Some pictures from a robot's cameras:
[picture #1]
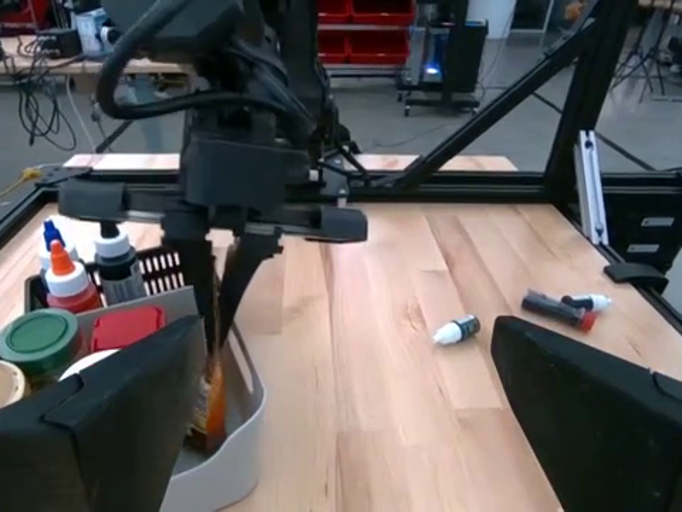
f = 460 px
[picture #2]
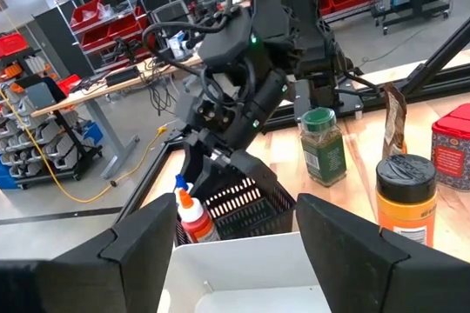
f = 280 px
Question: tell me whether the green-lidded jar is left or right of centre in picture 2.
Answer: right

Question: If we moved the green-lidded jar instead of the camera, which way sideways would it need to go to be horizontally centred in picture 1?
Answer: right

